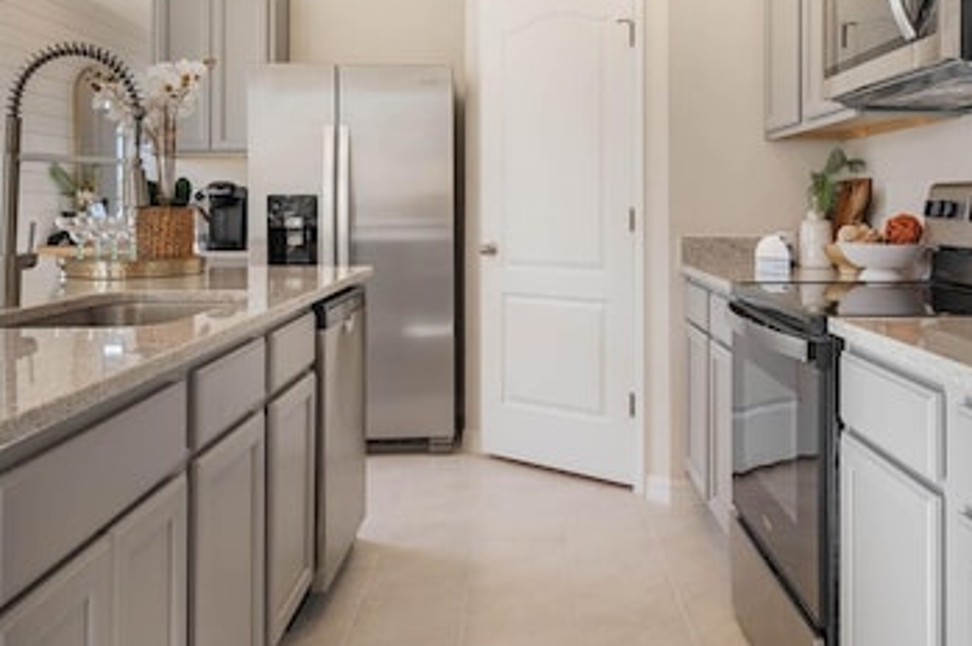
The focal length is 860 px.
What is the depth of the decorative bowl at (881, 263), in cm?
247.7
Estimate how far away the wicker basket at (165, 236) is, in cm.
234.6
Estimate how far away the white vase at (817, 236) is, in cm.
293.1
